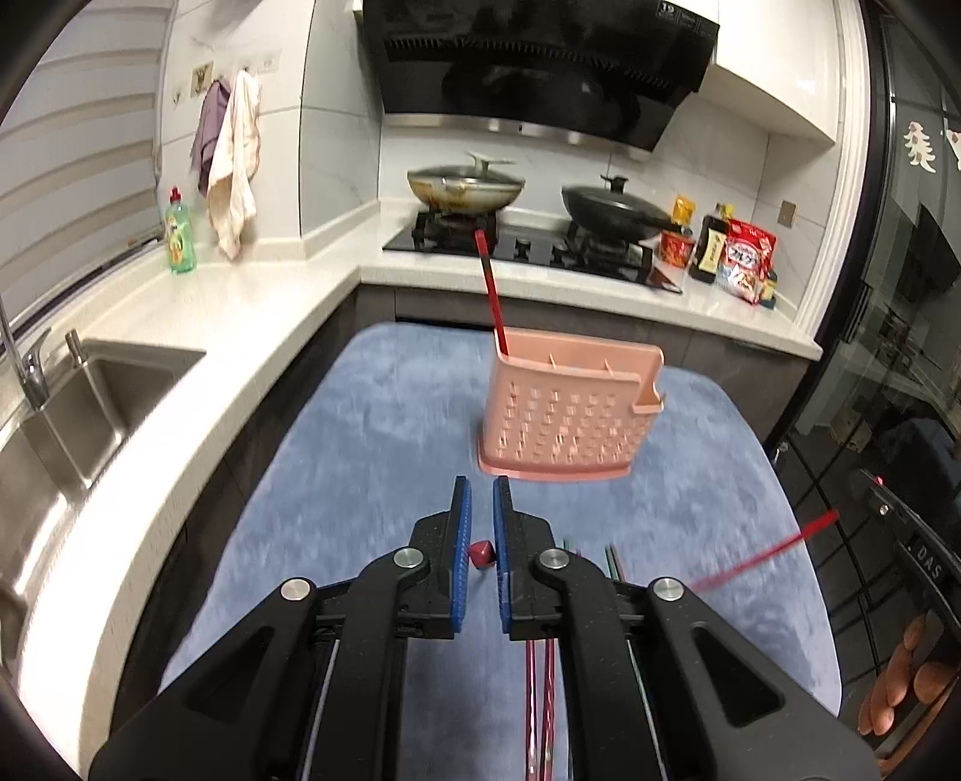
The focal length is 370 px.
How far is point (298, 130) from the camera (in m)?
0.549
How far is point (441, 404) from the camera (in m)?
0.485
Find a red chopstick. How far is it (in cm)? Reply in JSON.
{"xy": [478, 234], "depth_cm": 31.3}
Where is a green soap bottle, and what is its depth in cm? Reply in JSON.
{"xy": [181, 256], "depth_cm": 64.5}
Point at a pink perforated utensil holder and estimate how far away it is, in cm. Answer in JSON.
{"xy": [572, 405], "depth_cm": 34.2}
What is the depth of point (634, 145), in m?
0.939
